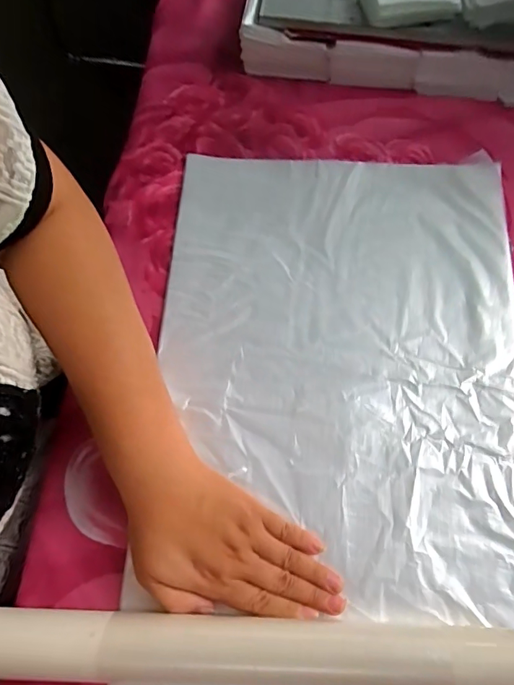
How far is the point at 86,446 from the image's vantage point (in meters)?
0.357

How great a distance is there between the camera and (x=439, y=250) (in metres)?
0.403

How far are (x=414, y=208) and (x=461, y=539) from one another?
0.949 ft

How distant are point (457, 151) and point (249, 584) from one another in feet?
1.400

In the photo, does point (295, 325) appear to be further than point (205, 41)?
No

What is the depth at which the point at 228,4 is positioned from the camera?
52.6 cm

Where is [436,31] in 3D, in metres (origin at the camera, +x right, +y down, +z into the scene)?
(0.176, -0.294, 0.461)

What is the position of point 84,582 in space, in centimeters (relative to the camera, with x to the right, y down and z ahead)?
(-11.9, 16.9, 31.3)

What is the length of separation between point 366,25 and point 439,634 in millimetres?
534

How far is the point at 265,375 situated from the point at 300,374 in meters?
0.029

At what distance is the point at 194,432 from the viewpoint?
0.356 m

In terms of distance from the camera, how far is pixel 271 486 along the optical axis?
1.092 feet

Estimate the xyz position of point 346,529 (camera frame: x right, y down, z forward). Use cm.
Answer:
(6.6, 13.9, 31.6)

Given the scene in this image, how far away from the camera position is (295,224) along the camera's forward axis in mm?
430

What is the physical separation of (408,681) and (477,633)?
0.183 feet

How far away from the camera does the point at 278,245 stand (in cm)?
42.4

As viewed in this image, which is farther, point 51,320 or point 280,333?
point 280,333

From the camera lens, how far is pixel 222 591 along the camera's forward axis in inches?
11.23

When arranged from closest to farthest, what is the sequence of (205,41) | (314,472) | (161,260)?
1. (314,472)
2. (161,260)
3. (205,41)

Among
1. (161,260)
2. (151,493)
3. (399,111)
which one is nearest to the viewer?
(151,493)

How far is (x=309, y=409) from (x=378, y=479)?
0.250 feet

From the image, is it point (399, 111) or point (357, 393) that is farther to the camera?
point (399, 111)

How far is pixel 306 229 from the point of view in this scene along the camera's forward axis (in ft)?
1.400
